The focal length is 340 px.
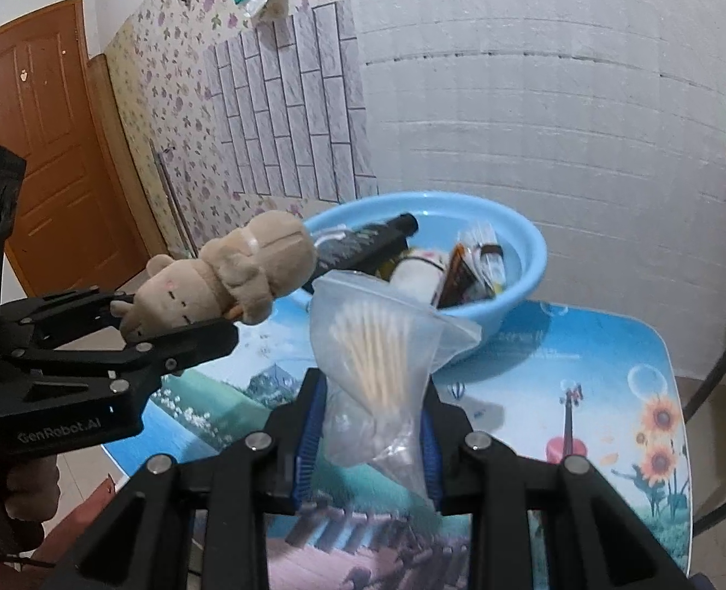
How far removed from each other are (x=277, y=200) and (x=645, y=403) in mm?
1147

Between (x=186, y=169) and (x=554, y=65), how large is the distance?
146.5 centimetres

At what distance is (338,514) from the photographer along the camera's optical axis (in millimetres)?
195

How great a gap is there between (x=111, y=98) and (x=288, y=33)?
1459 millimetres

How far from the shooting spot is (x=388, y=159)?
0.813 metres

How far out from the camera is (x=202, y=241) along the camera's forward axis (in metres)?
1.579

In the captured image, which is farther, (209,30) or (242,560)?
(209,30)

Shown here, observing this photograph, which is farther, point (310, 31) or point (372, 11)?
point (310, 31)

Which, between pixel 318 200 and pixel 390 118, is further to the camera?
pixel 318 200

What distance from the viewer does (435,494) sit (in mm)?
70

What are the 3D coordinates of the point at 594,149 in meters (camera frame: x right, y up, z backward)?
(0.477, 0.300, -0.526)

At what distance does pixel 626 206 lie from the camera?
0.547m

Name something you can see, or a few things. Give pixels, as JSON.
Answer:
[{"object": "swab bag", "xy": [372, 359]}]

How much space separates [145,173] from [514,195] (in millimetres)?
1893

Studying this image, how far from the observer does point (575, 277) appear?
28.12 inches

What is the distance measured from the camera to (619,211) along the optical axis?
56.3 centimetres

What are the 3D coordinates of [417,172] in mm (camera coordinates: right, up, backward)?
(136, 305, -795)

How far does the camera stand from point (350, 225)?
0.400 m
